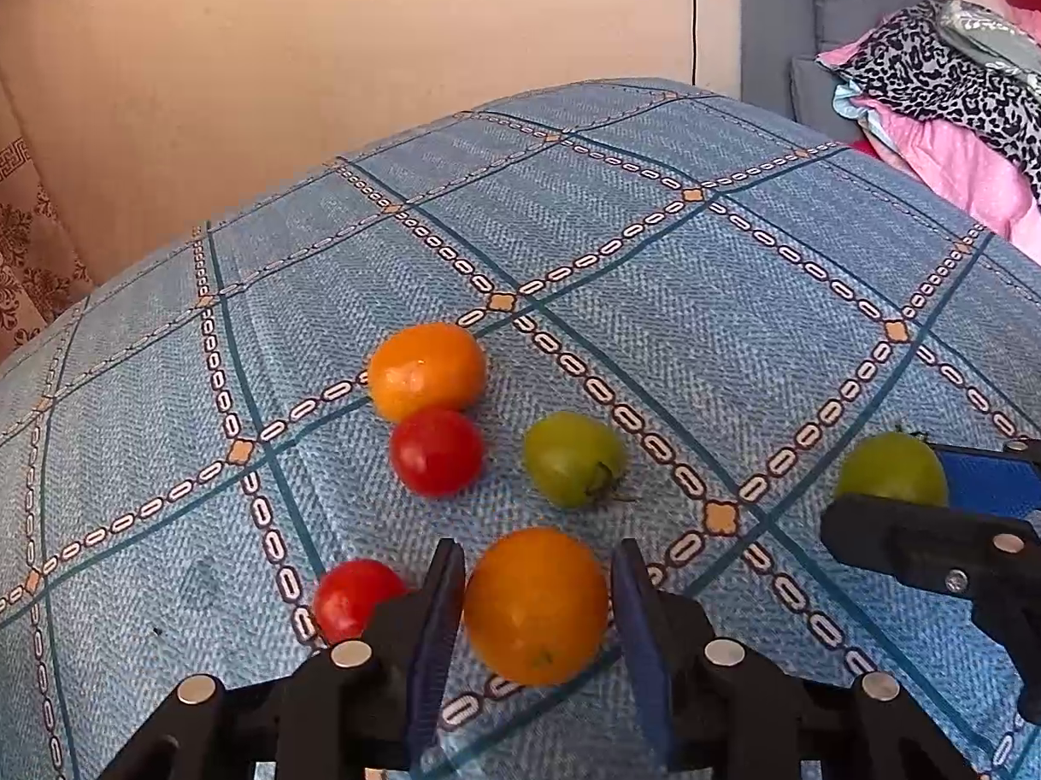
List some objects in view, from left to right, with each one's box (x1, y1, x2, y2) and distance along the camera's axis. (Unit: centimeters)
1. red cherry tomato: [313, 559, 407, 643]; 12.5 cm
2. red cherry tomato: [389, 408, 485, 498]; 15.3 cm
3. gray cushion: [791, 56, 863, 143]; 102.5 cm

